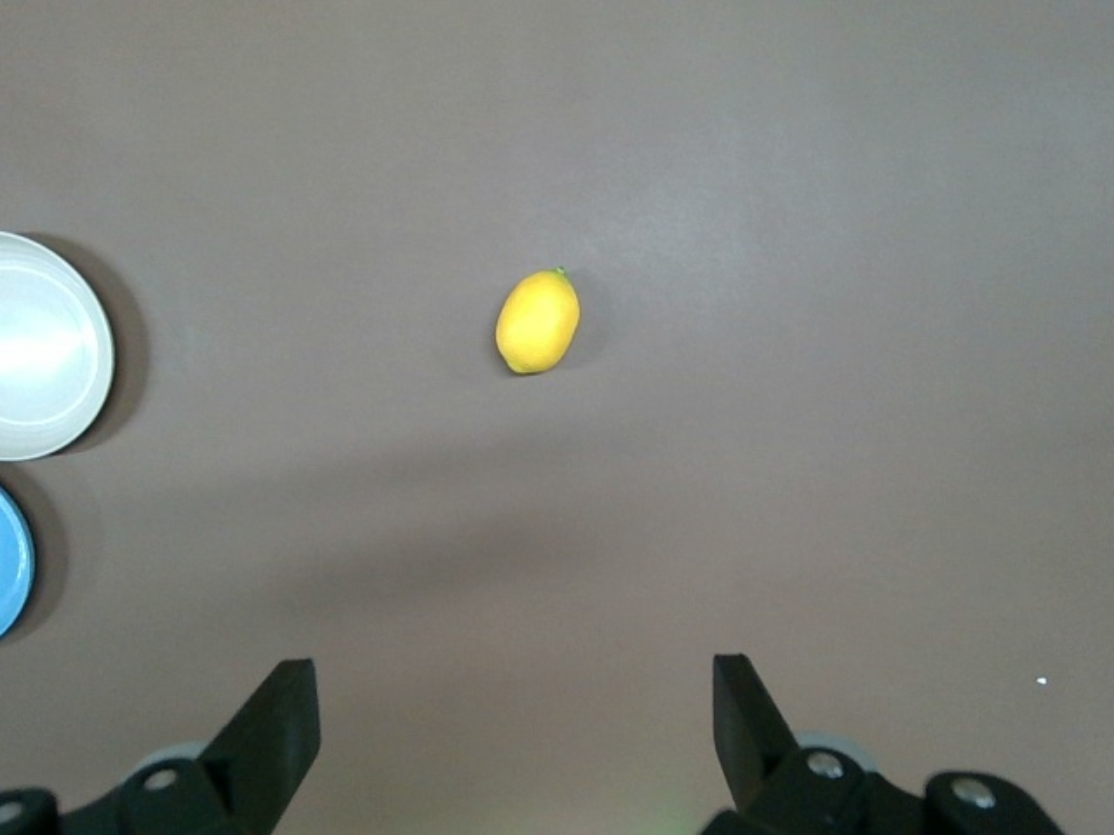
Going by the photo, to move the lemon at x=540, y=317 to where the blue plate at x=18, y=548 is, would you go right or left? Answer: left
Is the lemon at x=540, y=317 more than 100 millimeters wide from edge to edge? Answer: nope
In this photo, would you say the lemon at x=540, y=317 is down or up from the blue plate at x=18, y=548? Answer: up
